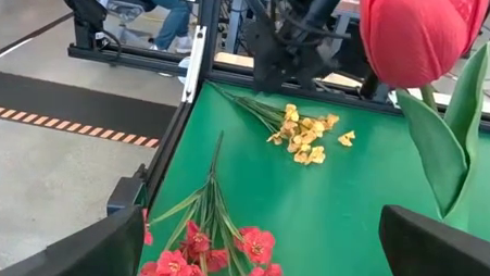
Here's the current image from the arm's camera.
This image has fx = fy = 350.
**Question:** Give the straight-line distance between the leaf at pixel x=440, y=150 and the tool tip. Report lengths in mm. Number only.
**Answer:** 107

